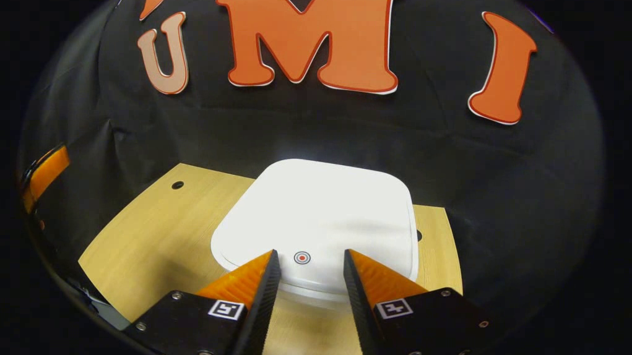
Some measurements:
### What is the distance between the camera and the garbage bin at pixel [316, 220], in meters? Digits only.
0.196

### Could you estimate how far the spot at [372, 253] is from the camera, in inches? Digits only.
6.4

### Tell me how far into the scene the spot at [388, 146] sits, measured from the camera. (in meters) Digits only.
0.405

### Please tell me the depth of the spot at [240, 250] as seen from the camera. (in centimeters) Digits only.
16.4

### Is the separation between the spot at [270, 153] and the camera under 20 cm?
No

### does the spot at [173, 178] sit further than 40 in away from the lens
No

